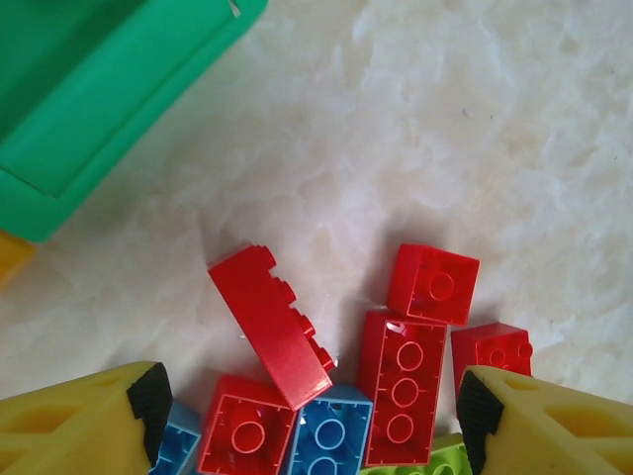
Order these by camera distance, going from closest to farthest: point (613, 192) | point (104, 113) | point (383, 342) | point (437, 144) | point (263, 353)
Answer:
point (104, 113) → point (263, 353) → point (383, 342) → point (437, 144) → point (613, 192)

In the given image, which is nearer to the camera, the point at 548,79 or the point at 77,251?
the point at 77,251

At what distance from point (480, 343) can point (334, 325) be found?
0.229 ft

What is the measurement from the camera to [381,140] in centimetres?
18.9

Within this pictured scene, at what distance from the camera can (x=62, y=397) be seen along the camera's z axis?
0.07 m

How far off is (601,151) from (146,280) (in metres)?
0.26

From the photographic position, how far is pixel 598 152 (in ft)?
0.74

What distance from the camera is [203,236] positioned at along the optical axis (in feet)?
0.55

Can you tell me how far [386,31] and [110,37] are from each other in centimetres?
12.8

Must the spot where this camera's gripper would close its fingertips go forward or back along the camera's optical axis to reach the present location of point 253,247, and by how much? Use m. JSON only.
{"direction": "forward", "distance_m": 0.049}

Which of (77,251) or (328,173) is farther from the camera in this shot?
(328,173)

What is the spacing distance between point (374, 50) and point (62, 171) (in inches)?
5.75

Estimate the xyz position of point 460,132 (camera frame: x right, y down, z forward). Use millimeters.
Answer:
(78, -56, 201)

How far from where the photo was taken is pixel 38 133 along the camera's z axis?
0.11m

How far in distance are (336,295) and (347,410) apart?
5.1 cm

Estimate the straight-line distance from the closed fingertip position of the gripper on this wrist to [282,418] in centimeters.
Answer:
7.6

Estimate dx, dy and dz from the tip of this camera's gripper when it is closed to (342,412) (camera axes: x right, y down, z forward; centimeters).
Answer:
(1.4, 4.2, 7.9)

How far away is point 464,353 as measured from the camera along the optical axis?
19.2cm

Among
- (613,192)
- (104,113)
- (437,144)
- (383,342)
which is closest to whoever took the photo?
(104,113)

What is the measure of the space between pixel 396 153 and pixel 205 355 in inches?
5.11

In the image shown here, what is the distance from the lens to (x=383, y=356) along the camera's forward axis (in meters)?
0.17

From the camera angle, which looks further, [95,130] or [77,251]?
[77,251]

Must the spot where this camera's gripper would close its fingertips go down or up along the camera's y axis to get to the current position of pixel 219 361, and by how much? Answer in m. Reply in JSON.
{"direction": "down", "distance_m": 0.019}

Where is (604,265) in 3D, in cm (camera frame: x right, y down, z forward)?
(17.5, 1.5, 22.8)

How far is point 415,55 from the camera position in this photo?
0.19m

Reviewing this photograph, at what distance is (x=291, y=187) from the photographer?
17.8 cm

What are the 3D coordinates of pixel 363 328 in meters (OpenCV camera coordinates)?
(0.026, 0.042, 0.188)
